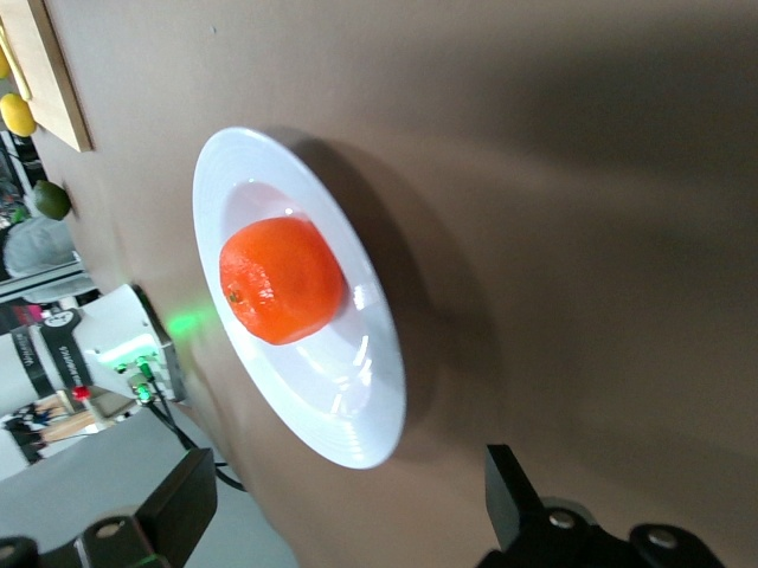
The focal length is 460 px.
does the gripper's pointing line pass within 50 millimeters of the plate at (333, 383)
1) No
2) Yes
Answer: 2) Yes
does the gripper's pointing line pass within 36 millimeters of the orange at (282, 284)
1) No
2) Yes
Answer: 1) No
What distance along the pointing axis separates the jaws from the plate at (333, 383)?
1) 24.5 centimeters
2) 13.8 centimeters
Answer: 2) 13.8 centimeters
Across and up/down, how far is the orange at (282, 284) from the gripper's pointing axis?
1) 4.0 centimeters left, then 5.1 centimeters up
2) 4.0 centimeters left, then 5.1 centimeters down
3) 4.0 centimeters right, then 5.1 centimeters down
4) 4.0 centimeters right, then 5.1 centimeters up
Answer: 1) 4.0 centimeters left, then 5.1 centimeters up
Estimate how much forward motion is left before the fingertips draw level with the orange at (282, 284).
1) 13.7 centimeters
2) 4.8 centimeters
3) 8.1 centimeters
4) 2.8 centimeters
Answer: 3) 8.1 centimeters
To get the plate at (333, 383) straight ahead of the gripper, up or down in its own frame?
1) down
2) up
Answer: 1) down
